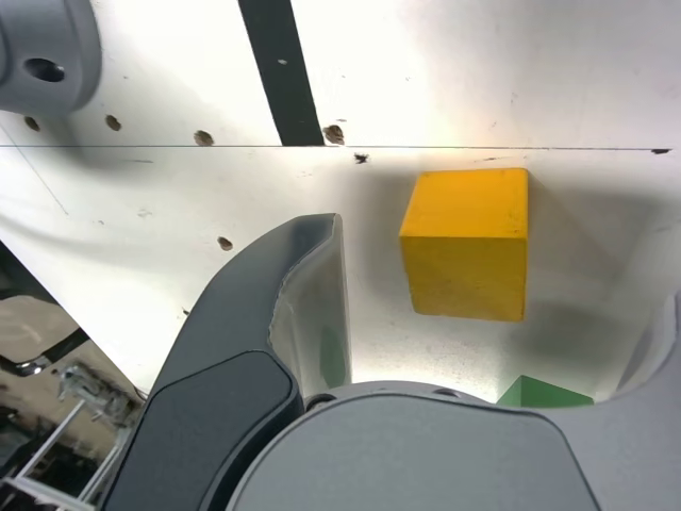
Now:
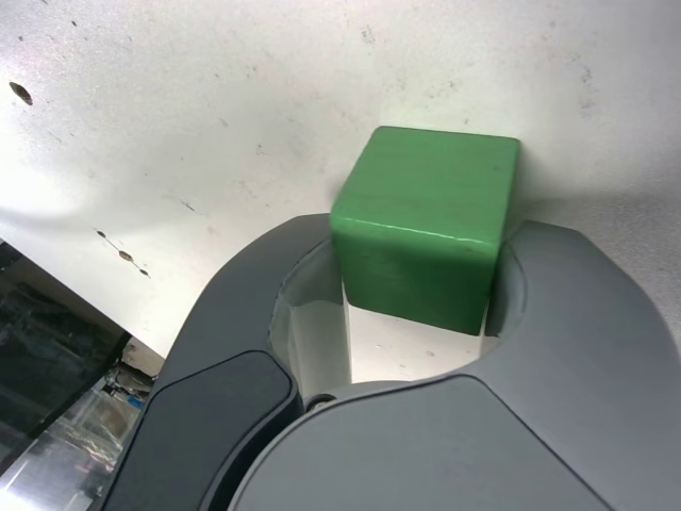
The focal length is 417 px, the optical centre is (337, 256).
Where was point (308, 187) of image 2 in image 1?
[420, 362]
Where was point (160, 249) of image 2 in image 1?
hidden
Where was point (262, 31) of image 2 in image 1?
hidden
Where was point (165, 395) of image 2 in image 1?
on the gripper
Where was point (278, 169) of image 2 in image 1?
[407, 349]
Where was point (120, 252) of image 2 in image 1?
hidden
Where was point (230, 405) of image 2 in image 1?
on the gripper
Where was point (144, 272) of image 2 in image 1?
hidden
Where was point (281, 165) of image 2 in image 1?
[412, 349]
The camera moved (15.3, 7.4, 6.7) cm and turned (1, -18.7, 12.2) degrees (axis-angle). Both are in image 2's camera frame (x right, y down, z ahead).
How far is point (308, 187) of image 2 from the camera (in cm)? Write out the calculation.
In image 1: (420, 362)
Lens distortion: small
With the camera's turn undone = (420, 362) rotated by (-1, 18.7, -12.2) degrees = (603, 347)
Disparity in x = 603 − 308 = 295 px
Pixels from centre = 603 − 337 = 266 px
Depth = (focal length × move right − pixels from centre × move ahead) / disparity = (417 × 15.3 − 266 × 6.7) / 295 = (6380.1 − 1782.2) / 295 = 4597.9 / 295 = 15.6 cm
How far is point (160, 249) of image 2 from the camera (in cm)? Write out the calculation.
In image 1: hidden, so can't triangulate
Depth ≈ 24.5 cm
